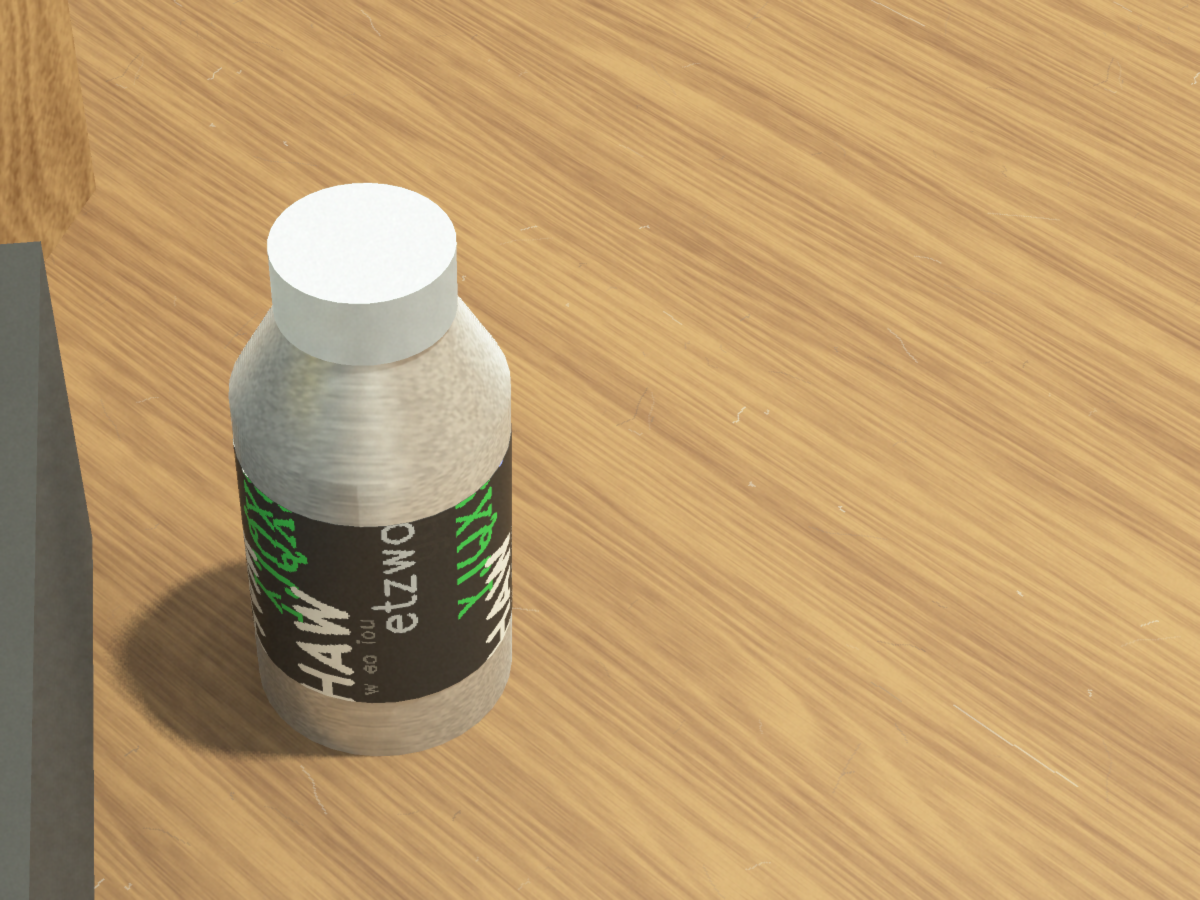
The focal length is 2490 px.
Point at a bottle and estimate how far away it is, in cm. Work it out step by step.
Position in the image: (374, 478)
Edges: (236, 472), (511, 466)
Span in pixels = sqrt((511 - 236)^2 + (472 - 466)^2) = 275 px
Actual span: about 4.6 cm
Depth = focal length * actual span / span in pixels = 2490 * 4.6 / 275 = 41.7 cm
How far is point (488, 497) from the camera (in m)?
0.418
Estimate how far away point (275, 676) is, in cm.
44.7
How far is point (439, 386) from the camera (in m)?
0.400
